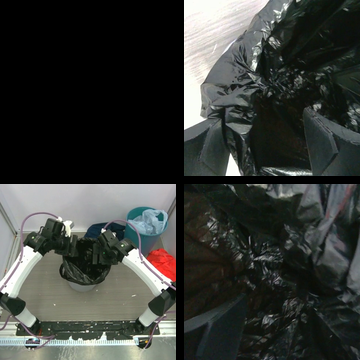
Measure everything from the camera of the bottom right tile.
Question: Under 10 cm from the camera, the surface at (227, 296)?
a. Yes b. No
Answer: b

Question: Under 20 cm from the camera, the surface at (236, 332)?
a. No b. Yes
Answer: b

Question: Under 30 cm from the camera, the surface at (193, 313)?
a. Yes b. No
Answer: a

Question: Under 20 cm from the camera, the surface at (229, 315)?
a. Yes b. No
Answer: a

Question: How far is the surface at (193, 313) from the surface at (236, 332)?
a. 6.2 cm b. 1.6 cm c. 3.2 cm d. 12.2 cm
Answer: d

